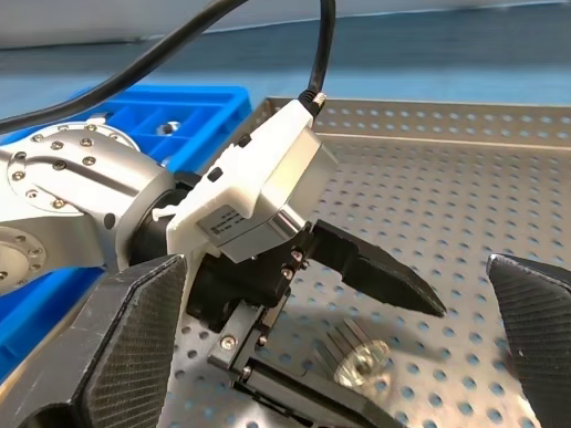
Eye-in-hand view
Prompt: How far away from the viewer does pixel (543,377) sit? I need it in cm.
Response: 8.2 centimetres

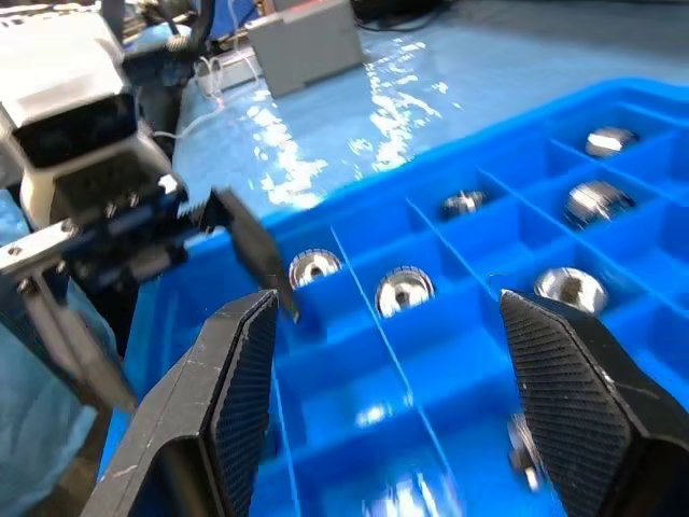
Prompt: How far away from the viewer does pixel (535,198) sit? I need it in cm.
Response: 24.5 centimetres

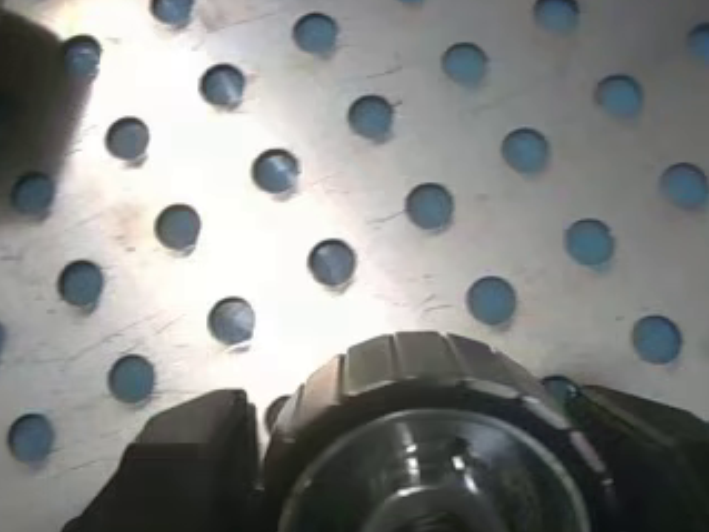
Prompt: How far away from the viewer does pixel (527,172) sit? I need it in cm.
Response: 12.2 centimetres

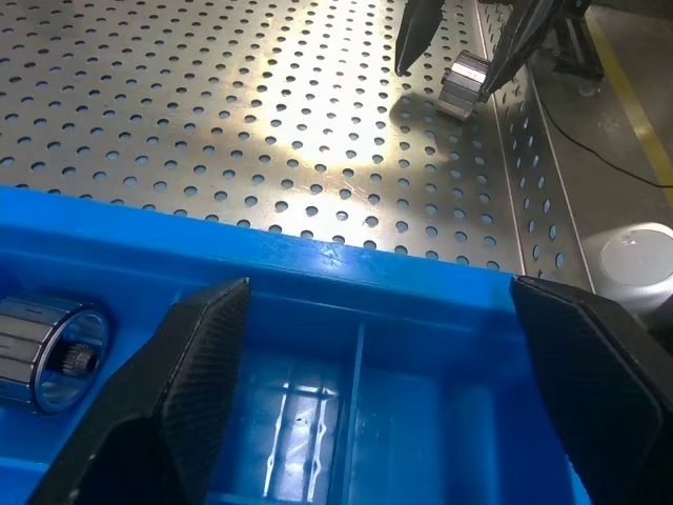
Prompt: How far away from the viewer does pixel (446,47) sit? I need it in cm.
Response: 31.9 centimetres

